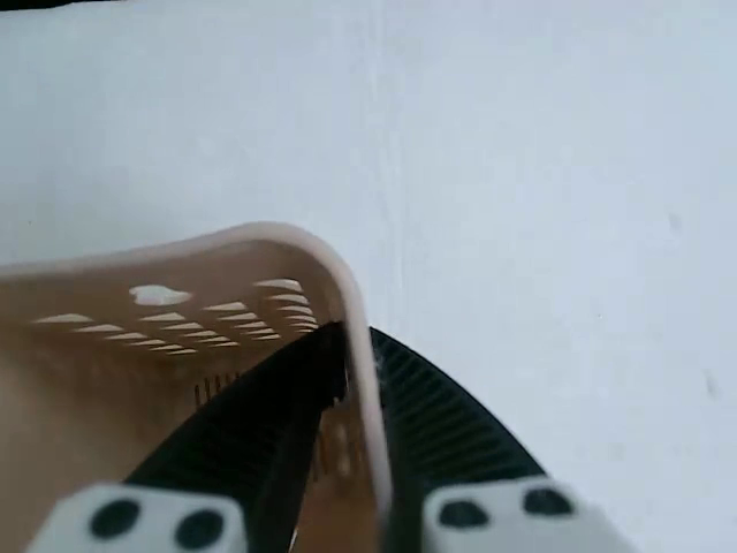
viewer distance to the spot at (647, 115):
10 in
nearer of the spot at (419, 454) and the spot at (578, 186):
the spot at (419, 454)
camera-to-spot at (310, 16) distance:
11 in
